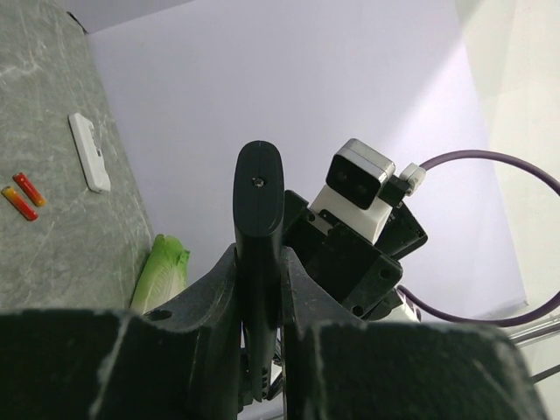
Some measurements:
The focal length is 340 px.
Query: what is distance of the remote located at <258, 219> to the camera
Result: 9.3 centimetres
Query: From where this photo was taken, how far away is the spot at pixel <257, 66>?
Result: 81.3 centimetres
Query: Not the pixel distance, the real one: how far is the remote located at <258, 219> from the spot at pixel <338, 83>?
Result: 80.7 centimetres
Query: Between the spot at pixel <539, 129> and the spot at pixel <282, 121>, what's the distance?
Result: 70.5 centimetres
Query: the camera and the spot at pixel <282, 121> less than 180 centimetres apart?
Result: yes
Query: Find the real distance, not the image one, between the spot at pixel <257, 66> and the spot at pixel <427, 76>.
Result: 41.6 centimetres
